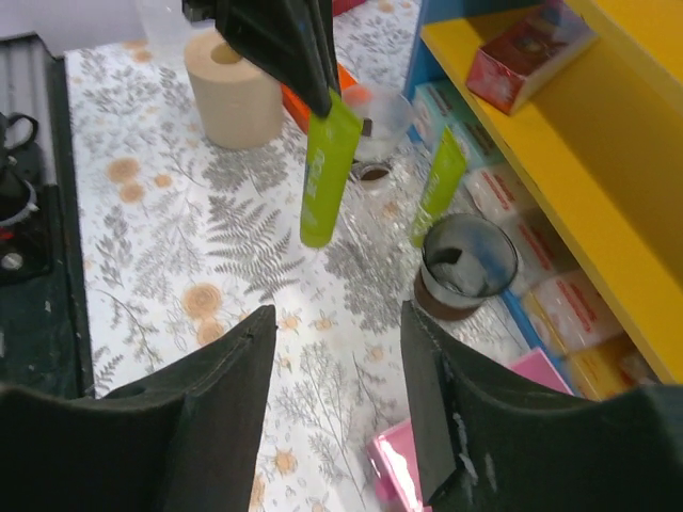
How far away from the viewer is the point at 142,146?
54.2 centimetres

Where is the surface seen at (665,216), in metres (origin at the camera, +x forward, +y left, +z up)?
(0.348, -0.272, 0.038)

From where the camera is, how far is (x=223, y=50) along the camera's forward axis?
488 mm

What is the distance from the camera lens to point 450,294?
0.348 metres

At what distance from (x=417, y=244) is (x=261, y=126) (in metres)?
0.244

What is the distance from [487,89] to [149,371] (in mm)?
422

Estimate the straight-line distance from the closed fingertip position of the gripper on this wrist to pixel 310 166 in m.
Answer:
0.165

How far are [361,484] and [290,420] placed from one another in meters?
0.084

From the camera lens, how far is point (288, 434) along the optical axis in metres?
0.385

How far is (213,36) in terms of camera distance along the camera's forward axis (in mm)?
489

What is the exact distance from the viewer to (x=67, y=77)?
59.8cm

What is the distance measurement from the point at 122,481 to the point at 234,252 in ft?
1.423

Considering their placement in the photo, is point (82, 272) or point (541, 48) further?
point (82, 272)

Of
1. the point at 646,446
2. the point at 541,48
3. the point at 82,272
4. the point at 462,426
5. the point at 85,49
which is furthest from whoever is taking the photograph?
the point at 85,49

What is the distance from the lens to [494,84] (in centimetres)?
38.3

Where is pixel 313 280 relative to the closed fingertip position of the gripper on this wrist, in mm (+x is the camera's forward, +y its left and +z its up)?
(313, 30, -2)

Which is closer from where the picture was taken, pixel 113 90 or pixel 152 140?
pixel 152 140

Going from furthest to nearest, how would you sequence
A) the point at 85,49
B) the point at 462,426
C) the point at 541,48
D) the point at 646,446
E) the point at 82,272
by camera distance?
the point at 85,49
the point at 82,272
the point at 541,48
the point at 462,426
the point at 646,446

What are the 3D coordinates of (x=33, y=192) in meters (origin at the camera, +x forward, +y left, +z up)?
(0.486, 0.361, 0.080)

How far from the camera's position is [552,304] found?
395 mm

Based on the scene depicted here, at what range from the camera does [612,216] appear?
346 millimetres

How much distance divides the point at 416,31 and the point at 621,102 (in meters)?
0.227

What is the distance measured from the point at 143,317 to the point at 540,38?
47.8 cm

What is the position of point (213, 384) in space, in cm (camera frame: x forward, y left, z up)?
(7.9, 2.4, -2.4)

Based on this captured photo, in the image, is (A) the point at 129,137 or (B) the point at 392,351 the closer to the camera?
(B) the point at 392,351

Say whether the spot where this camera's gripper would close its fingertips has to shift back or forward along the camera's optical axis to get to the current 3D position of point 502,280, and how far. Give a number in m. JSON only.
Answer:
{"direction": "forward", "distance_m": 0.212}

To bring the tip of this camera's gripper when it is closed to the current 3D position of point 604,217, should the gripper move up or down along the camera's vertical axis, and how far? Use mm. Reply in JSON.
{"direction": "up", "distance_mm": 55}
